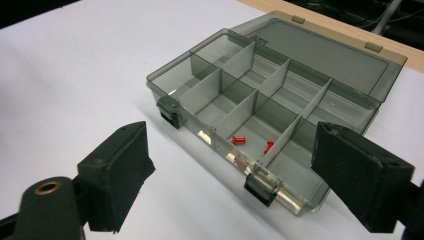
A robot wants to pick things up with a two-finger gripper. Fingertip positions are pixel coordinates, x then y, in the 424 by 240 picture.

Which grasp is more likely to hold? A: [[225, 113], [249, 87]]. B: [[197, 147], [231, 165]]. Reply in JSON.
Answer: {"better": "A", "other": "finger_hits_object"}

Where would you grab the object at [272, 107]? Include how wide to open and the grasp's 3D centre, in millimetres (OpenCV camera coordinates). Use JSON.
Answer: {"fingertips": [[216, 120], [249, 136]], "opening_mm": 37, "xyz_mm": [21, 9, 221]}

